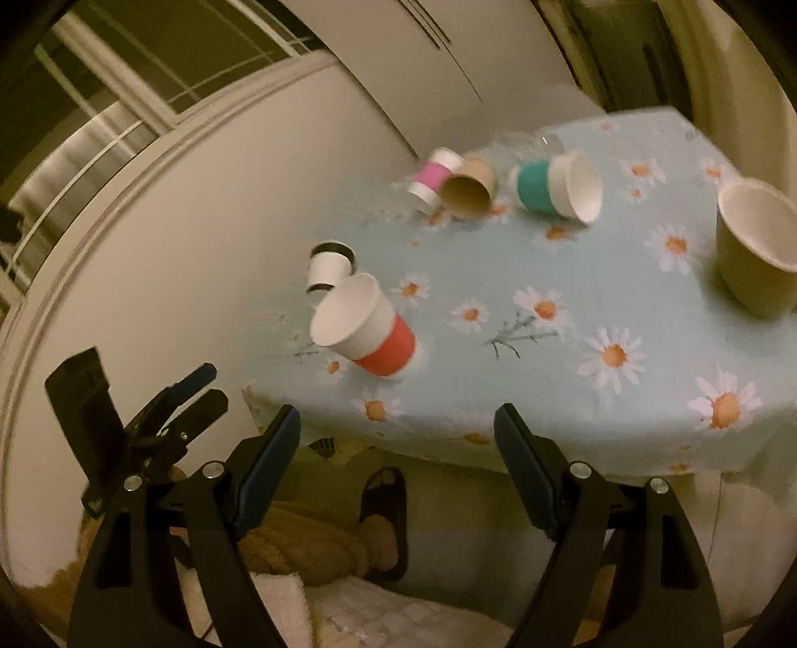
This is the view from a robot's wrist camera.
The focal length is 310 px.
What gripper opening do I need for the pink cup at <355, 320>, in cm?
6.0cm
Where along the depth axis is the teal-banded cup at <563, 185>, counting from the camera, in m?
0.228m
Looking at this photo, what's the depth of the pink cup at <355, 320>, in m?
0.247m
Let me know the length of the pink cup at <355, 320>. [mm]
98mm
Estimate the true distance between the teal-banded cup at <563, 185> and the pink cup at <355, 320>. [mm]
226mm
